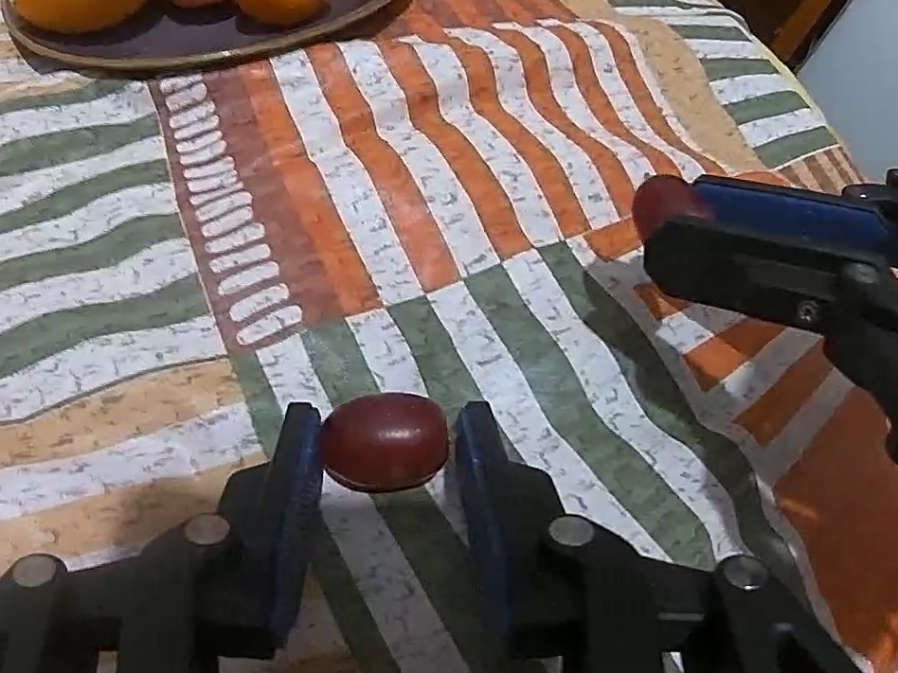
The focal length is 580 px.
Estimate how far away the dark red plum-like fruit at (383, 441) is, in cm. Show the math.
Physical size ≈ 2.1 cm
Edges: (380, 393), (388, 492)
Size in the image = √((388 − 380)² + (492 − 393)²) = 99 px
Distance = focal length × physical size / size in the image = 580 × 2.1 / 99 = 12.3 cm
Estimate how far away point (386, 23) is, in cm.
21.4
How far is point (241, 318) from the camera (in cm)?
14.2
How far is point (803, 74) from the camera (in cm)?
99.9
